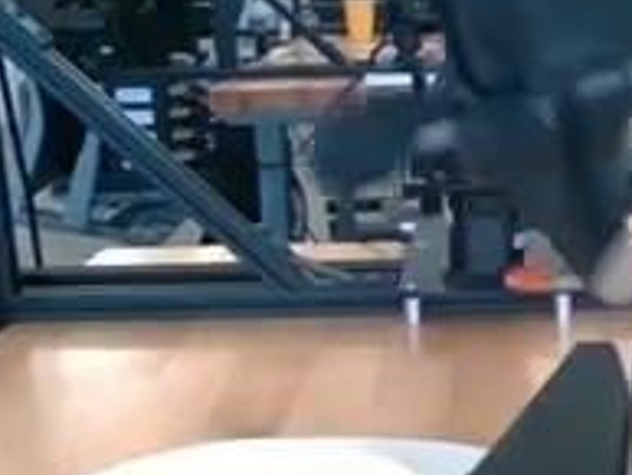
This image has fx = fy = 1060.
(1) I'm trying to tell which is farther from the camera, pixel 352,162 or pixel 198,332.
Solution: Pixel 198,332.
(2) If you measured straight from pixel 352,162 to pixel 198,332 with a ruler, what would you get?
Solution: 41.0 centimetres.
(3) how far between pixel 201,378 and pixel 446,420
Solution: 17.2 centimetres.
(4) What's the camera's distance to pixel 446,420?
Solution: 59.7 centimetres.
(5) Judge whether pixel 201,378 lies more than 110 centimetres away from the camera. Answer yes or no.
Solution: No.
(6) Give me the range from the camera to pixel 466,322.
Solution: 75.1 centimetres.
